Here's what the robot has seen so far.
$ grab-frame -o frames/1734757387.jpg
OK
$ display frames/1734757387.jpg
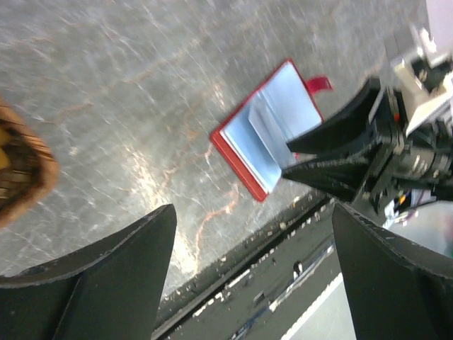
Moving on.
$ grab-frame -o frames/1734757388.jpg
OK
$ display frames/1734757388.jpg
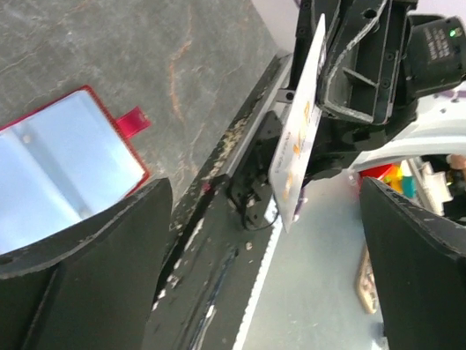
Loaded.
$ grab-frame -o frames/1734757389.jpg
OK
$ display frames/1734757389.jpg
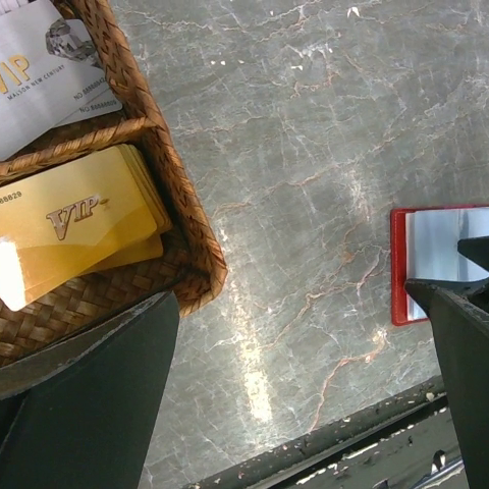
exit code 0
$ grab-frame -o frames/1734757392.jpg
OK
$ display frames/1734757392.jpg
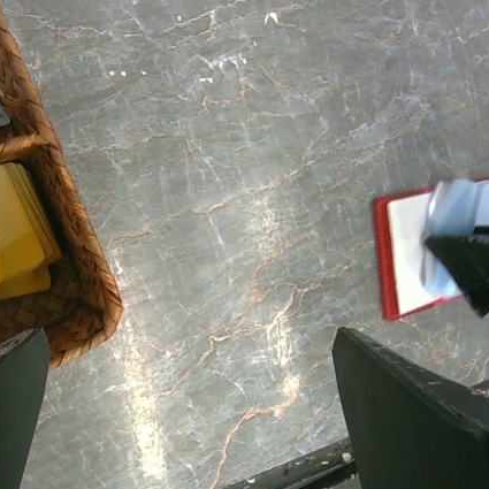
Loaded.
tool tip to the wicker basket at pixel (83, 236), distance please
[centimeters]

10.3 centimetres.

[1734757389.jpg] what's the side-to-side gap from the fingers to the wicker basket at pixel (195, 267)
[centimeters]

Left by 7.1 centimetres.

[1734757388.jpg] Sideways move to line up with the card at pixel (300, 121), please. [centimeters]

Right by 1.5 centimetres.

